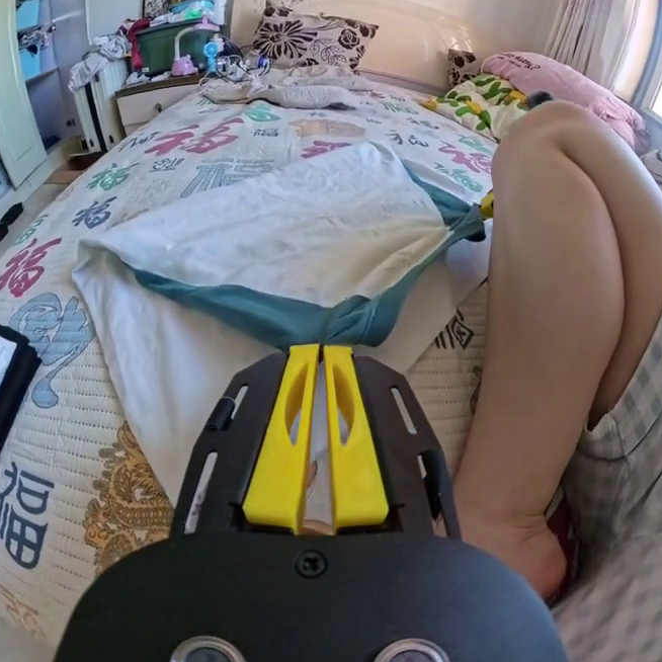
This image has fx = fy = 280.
Depth estimate for point <179, 461>, please. Around 17.3 centimetres.
How far away does point <271, 338> sit from the point where this was shot? Around 22.8 centimetres.
How far into the scene is point <256, 285>, counting from the camera? Around 25.8 centimetres.
Which of point <182, 406> and point <146, 291> is at the greater distance from the camera? Point <146, 291>.
If you measured from the camera, would point <349, 199> or point <162, 120> be closer? Point <349, 199>.
